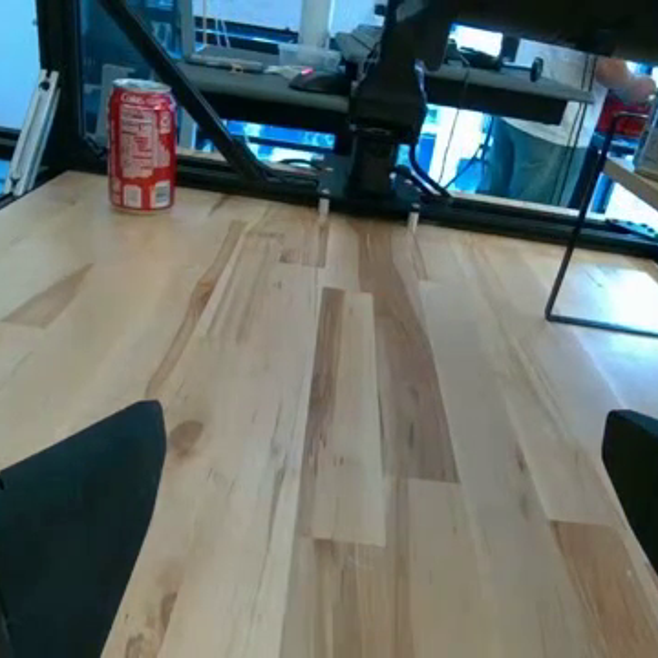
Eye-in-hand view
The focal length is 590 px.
Check the length of the red Coca-Cola can at (141, 106). Answer in millimetres.
122
What's the depth of the red Coca-Cola can at (141, 106) in this frame? Answer in millimetres.
556
how wide the red Coca-Cola can at (141, 106) is? Answer in millimetres.
60
